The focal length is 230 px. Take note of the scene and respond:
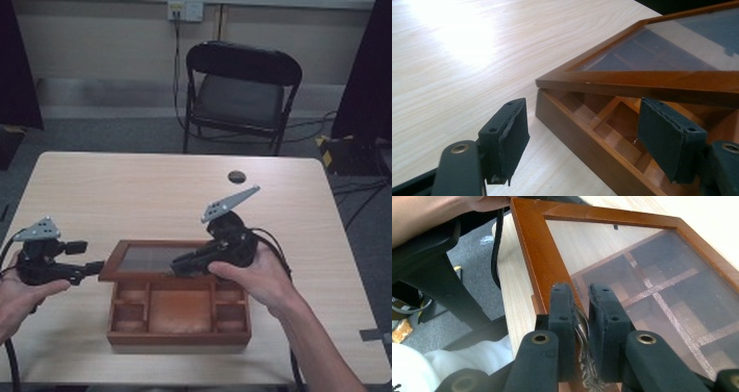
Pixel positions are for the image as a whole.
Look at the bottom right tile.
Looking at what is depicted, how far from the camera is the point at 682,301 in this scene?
18.1 centimetres

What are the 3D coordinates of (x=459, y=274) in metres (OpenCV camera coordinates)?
(-0.794, -0.146, 1.682)

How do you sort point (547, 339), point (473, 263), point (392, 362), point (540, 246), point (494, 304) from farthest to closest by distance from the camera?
point (473, 263) > point (494, 304) > point (392, 362) > point (540, 246) > point (547, 339)

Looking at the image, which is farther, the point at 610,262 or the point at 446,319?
the point at 446,319

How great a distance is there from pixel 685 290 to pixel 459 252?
1966mm

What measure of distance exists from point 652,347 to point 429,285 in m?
0.483

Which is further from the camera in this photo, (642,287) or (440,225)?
(440,225)

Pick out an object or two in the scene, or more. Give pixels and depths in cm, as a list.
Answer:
- ornate metal clasp (583, 335): 9.7 cm

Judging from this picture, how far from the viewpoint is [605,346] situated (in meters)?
0.078

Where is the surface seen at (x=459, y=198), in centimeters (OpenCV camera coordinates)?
(-14.4, -13.1, 30.2)

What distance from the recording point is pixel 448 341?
144.2cm

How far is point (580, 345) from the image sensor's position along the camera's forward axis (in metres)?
0.097

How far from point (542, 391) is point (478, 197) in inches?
11.64

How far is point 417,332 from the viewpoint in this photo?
1574 mm

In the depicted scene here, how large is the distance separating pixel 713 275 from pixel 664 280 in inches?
2.42

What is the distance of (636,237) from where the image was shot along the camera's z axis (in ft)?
0.718

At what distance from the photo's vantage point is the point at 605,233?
0.208m

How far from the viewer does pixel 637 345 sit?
0.066m
